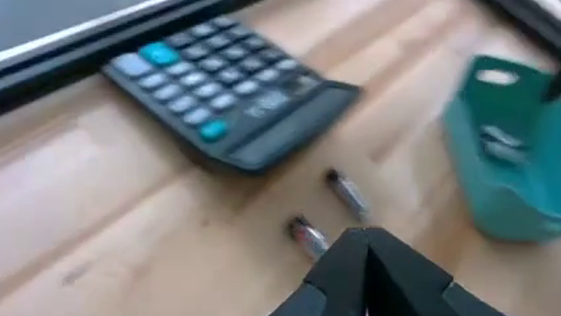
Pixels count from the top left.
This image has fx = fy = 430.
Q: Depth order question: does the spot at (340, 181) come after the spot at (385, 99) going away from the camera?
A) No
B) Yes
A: A) No
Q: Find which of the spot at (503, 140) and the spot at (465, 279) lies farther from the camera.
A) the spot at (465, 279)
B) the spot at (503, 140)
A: B) the spot at (503, 140)
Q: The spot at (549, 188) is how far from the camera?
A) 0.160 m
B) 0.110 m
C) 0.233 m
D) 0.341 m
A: D) 0.341 m
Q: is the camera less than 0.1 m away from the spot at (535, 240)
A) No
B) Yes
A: A) No
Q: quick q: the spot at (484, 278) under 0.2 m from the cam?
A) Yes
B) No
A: B) No
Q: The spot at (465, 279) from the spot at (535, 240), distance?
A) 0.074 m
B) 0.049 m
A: A) 0.074 m
